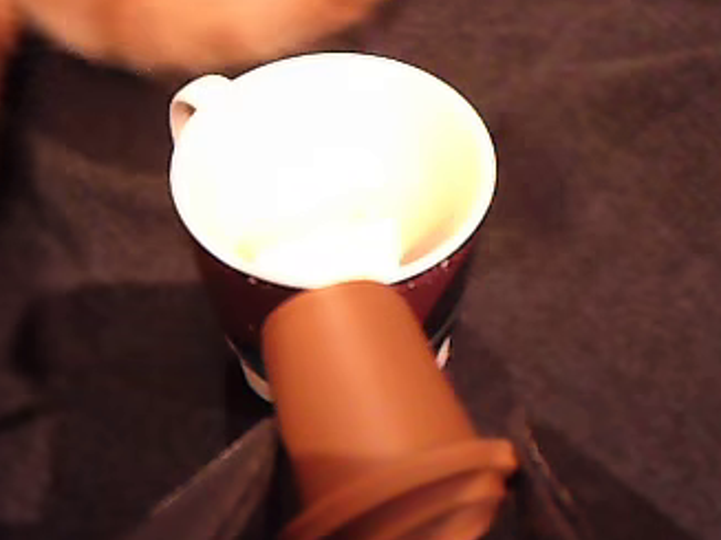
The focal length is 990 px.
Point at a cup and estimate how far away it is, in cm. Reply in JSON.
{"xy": [327, 168], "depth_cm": 29.2}
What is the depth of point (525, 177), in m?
0.346
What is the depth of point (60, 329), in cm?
30.9
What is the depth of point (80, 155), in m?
0.355
